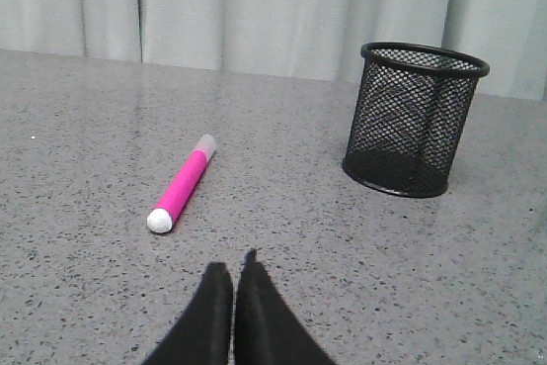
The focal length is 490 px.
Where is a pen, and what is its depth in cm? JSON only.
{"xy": [182, 185], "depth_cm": 31.8}
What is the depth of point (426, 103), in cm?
33.0
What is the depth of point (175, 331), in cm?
8.1
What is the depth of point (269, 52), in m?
0.660
